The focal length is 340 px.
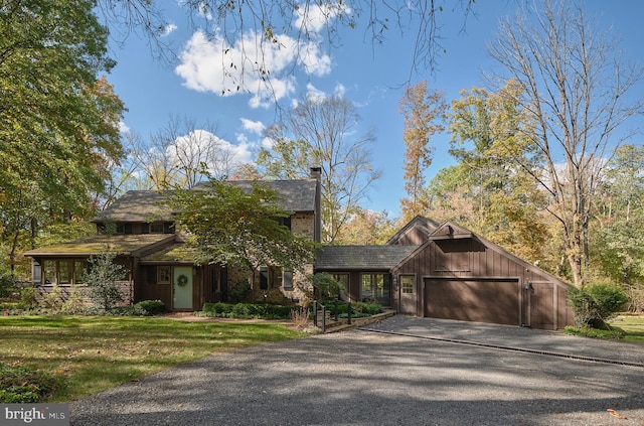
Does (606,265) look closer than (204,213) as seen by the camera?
No

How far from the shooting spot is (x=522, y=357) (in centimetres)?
995

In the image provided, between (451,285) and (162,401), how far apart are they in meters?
14.9

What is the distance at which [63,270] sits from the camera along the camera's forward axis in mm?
18562

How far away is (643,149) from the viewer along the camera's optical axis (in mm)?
28828

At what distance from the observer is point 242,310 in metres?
16.6

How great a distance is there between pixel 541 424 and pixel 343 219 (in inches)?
1068

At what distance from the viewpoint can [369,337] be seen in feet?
40.7

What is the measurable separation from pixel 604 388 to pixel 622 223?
22718 millimetres

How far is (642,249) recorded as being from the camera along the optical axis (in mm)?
22984

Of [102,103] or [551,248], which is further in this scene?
[551,248]

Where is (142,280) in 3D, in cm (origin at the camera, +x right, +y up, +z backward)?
(-973, -365, -1859)

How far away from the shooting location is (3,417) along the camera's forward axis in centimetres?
472

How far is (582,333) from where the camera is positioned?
522 inches

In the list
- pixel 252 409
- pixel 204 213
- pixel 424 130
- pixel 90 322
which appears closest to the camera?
pixel 252 409

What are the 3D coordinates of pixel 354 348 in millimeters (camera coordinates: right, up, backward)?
(998, -4144, -10469)

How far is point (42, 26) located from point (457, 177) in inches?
1323

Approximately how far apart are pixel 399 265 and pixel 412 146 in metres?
14.8

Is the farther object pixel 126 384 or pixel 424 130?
pixel 424 130

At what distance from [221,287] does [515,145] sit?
20.3 meters

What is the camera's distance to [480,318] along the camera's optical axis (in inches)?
655

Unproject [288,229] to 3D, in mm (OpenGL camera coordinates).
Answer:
(-1874, -895, -19078)

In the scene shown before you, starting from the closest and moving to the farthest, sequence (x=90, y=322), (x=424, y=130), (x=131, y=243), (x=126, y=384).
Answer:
(x=126, y=384), (x=90, y=322), (x=131, y=243), (x=424, y=130)
